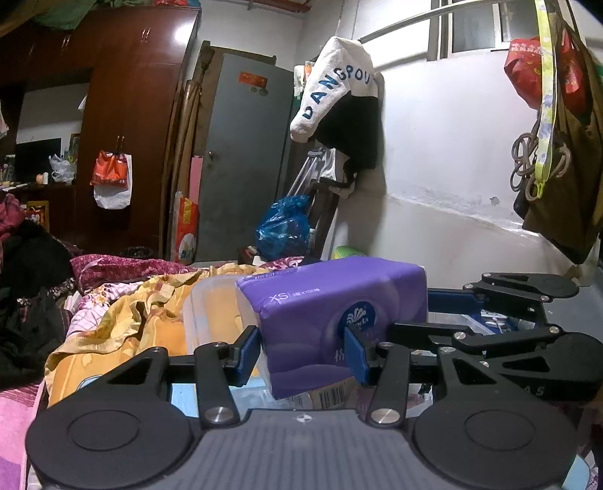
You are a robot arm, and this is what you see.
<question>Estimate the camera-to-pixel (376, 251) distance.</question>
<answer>127.6cm</answer>
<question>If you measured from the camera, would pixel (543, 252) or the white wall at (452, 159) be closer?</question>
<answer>pixel (543, 252)</answer>
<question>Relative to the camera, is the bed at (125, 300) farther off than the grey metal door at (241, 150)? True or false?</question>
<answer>false</answer>
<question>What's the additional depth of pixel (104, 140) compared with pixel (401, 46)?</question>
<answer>53.4cm</answer>
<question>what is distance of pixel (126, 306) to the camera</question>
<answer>74.9cm</answer>
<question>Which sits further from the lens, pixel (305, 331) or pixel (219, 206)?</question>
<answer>pixel (219, 206)</answer>
